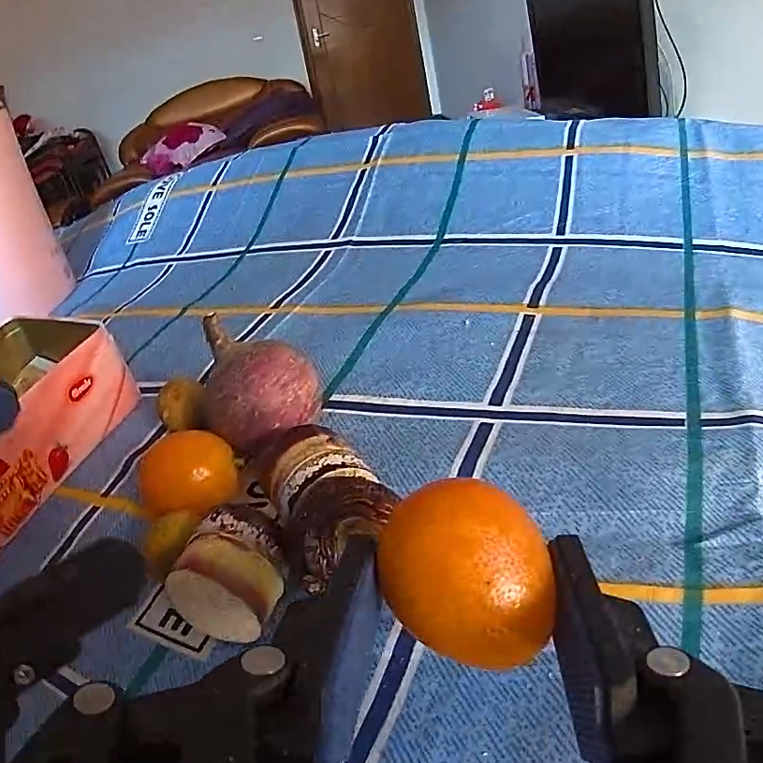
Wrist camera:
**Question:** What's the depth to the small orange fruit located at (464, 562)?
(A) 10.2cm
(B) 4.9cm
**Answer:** (A)

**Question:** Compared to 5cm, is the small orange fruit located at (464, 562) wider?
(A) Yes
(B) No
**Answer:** (B)

